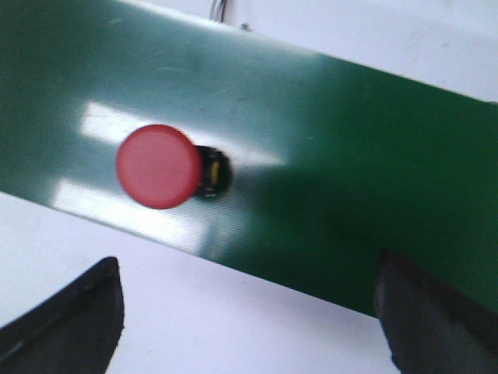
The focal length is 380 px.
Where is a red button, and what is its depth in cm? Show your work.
Pixel: (159, 165)
Opposite edges: (117, 166), (201, 166)
Span in the image = 201 - 117 = 84 px
Real span ≈ 3.3 cm
Depth = focal length · real span / span in the image = 380 · 3.3 / 84 = 14.9 cm
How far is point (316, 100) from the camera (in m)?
0.235
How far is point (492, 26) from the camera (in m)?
0.294
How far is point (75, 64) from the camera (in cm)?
24.3
